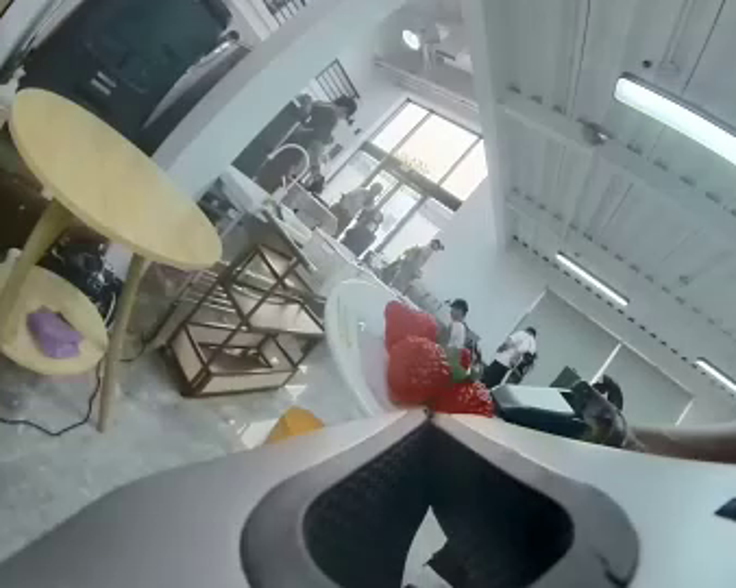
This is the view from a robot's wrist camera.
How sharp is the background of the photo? The background is rather soft and hazy, with little fine detail.
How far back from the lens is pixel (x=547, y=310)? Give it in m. 4.46
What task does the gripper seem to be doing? Handling strawberries at a white plate
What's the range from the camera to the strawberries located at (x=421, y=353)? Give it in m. 0.16
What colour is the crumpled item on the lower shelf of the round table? It is purple.
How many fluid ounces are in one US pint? 16 fluid ounces
